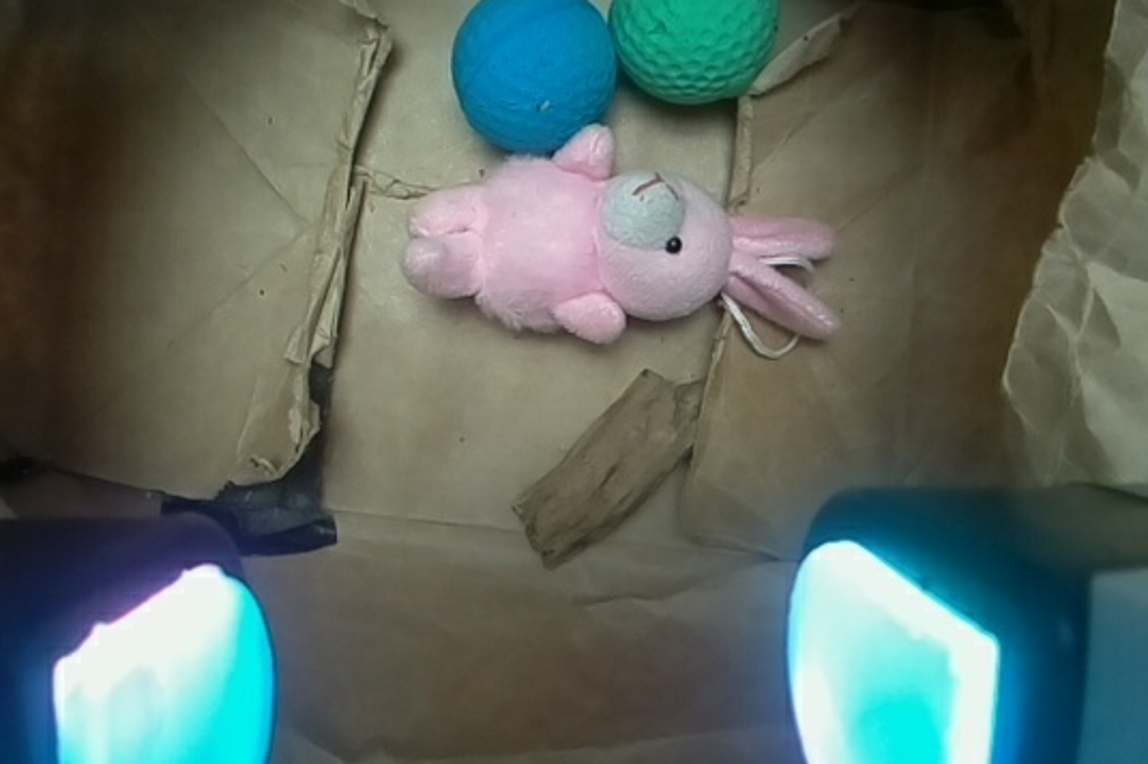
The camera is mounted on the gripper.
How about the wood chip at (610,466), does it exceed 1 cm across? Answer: yes
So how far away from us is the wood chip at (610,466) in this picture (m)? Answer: Maybe 0.186 m.
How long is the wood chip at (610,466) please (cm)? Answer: It comes to about 6.4 cm.
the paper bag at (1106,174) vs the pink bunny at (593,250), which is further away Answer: The pink bunny sits farther back.
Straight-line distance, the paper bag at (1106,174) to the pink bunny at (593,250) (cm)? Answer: Straight line: 9.7 cm.
